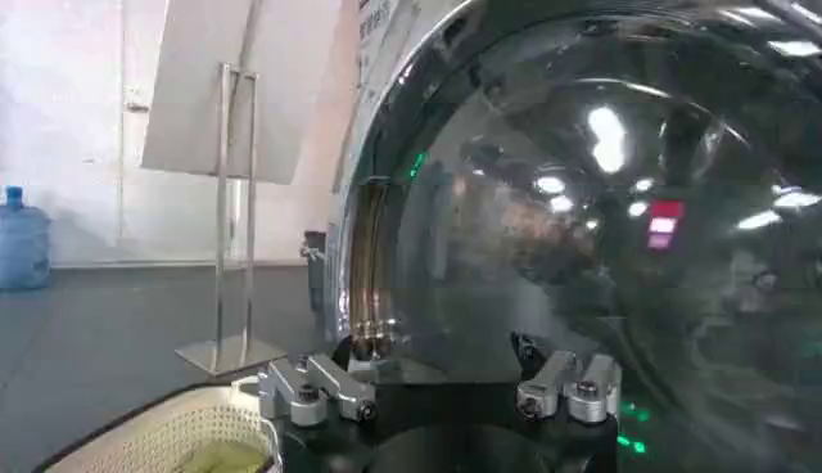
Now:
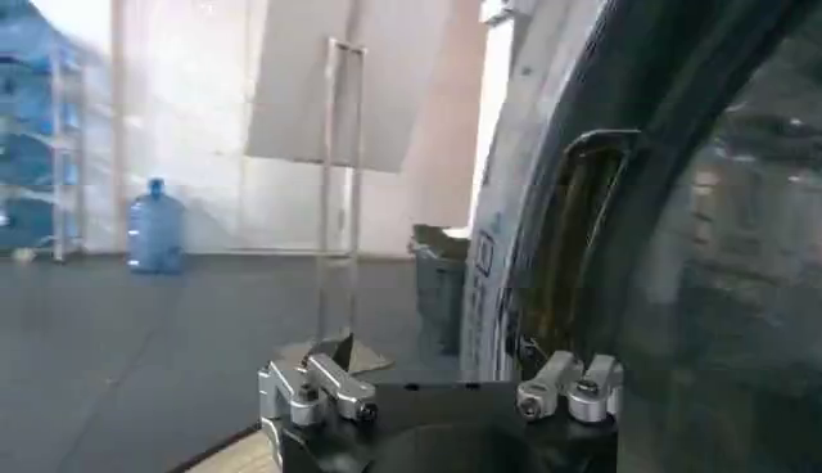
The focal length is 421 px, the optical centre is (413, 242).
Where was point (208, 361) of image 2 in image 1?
[102, 368]
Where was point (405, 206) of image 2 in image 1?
[296, 214]
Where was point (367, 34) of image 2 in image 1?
[257, 61]
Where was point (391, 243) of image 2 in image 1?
[282, 249]
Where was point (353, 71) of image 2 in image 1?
[246, 95]
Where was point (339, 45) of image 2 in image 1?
[233, 72]
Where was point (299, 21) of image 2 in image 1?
[194, 48]
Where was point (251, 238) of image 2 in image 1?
[132, 250]
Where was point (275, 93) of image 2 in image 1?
[170, 112]
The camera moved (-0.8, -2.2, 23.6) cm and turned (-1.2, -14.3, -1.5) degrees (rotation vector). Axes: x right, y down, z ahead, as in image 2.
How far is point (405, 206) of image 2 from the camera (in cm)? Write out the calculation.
In image 1: (296, 214)
Lens distortion: small
Without the rotation = (296, 214) rotated by (1.2, 14.3, 1.5) degrees = (405, 205)
Disparity in y = 205 - 206 = -1 px, too small to triangulate
Depth ≈ 304.8 cm
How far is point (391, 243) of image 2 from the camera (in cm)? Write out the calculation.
In image 1: (282, 249)
Lens distortion: small
Without the rotation = (282, 249) rotated by (1.2, 14.3, 1.5) degrees = (391, 238)
Disparity in y = 238 - 243 = -5 px, too small to triangulate
Depth ≈ 304.6 cm
